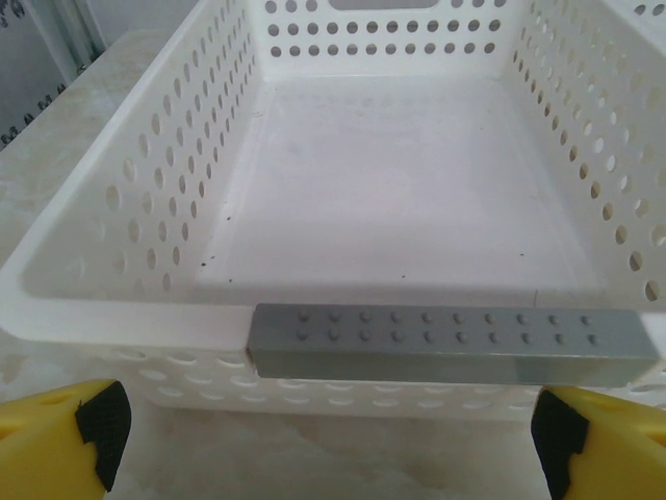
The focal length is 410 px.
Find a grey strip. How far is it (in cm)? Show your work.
Pixel: (452, 344)
Edge pixels: (249, 339), (657, 349)
Apparent size = √((657 − 249)² + (349 − 339)²) = 408 px
Actual size ≈ 8.0 cm
Distance from the camera = focal length × actual size / apparent size = 410 × 8.0 / 408 = 8.0 cm
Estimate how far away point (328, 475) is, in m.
0.140
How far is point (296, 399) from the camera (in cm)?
13.6
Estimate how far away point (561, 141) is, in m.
0.230
